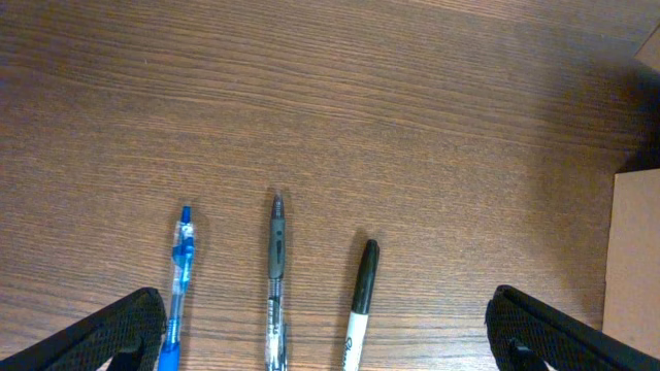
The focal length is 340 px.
right or left: where does the black-capped white marker @ [356, 334] have to go to get to the blue pen @ [184, 235]?
Answer:
left
Which direction in the image, down or up, should the black-capped white marker @ [356, 334] be moved toward the blue pen @ [184, 235]?
Answer:
up
Is 4 cm forward too short, in the sense that the gripper's fingertips would stop short of the black-capped white marker @ [356, 334]?
Answer:
yes
